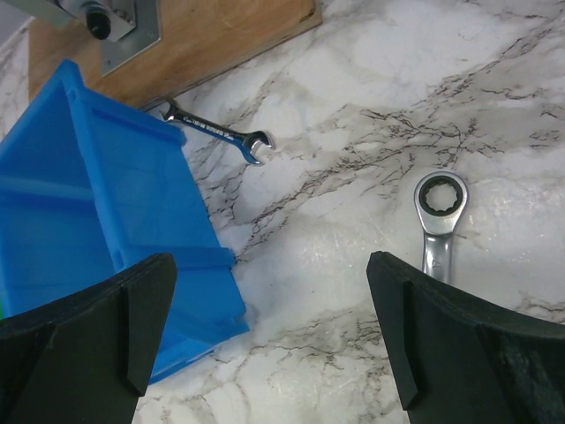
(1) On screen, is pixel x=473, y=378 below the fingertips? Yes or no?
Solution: Yes.
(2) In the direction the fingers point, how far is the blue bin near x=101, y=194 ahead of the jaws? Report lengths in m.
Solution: 0.075 metres.
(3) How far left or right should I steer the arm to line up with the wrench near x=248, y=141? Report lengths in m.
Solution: Left by 0.025 metres.
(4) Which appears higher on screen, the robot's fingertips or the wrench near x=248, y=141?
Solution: The wrench near x=248, y=141.
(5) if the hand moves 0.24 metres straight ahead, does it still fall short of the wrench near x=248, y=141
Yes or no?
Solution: No.
